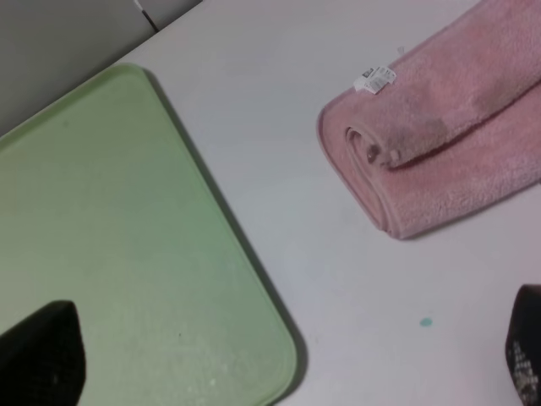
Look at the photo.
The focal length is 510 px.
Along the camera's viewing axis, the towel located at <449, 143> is 0.425 metres out.
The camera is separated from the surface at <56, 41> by 0.586 metres.
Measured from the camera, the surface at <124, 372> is 0.464 metres away.
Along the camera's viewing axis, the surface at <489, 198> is 0.409 metres out.
